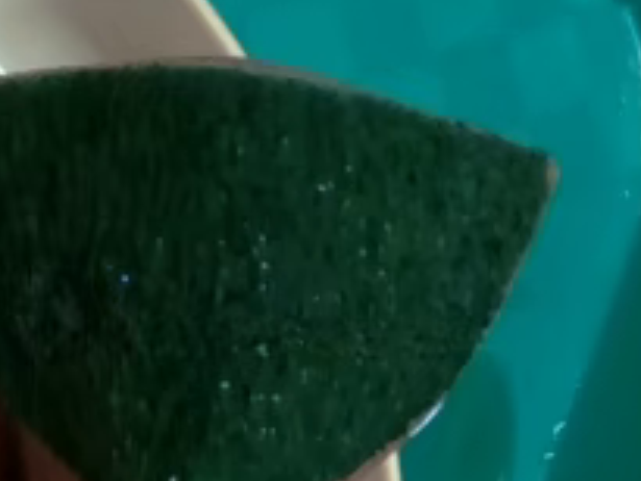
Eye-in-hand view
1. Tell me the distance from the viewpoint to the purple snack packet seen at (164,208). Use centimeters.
Not in this picture
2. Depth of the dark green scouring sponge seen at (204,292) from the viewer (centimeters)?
7.8
